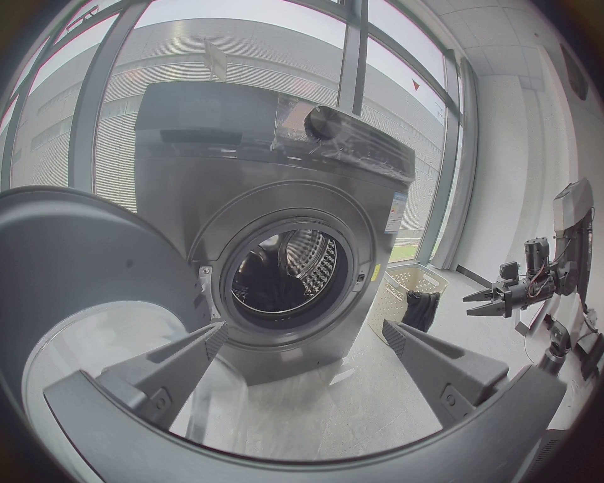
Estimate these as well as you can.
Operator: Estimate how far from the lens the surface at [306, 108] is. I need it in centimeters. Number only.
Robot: 22.2
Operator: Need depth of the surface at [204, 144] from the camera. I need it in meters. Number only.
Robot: 0.192
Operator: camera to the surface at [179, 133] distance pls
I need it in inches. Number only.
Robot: 6.7
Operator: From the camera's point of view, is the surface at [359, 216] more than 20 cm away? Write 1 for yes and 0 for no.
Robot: 1
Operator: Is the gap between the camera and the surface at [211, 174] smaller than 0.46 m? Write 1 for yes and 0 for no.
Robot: 1
